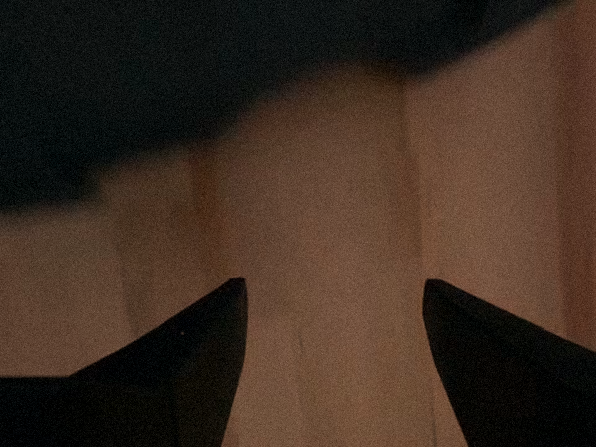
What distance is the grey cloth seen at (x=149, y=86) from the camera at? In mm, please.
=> 230
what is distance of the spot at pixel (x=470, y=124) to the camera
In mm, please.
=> 271
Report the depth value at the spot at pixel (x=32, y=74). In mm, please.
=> 218
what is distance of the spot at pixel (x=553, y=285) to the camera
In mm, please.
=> 288
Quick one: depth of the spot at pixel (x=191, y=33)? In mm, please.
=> 234
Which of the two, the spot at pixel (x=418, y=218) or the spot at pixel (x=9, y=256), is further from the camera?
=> spot at pixel (x=418, y=218)
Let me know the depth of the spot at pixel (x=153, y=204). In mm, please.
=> 232
